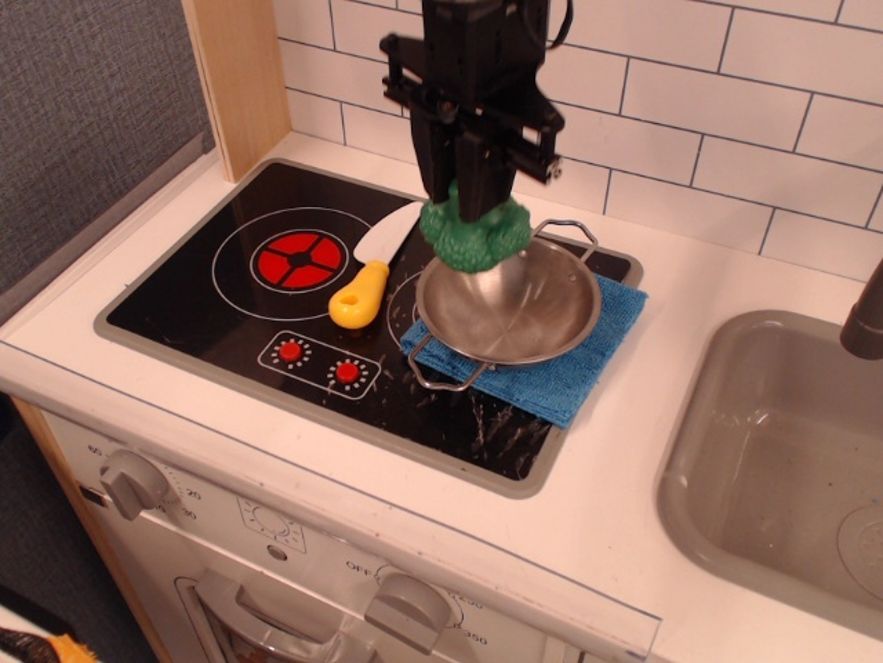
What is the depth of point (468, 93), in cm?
34.1
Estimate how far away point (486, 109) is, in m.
0.34
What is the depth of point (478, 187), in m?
0.37
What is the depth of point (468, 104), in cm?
34.4
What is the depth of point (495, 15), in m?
0.33
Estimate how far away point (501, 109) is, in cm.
33.6
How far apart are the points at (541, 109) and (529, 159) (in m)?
0.02
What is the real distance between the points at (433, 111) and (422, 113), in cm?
0.5
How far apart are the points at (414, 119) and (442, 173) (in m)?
0.03
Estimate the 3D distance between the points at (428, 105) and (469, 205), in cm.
4.7
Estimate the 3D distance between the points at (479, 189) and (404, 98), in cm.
6.0
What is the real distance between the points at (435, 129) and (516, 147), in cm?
4.2
